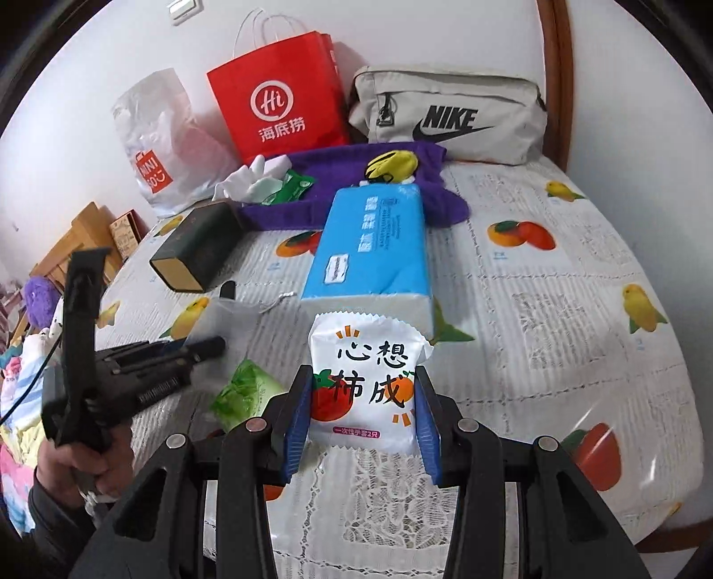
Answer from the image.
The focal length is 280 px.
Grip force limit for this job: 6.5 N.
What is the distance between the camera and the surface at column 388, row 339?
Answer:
11.9cm
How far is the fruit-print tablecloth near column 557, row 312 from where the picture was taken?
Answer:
19.6cm
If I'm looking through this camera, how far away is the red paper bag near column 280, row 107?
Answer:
39.6cm
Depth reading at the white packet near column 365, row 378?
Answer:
11.1cm
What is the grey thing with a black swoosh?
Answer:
It is a Nike bag.
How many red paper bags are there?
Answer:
There is one red paper bag.
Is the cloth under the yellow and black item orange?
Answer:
No, it's purple.
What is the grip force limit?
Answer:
The grip force limit is 6.5 N.
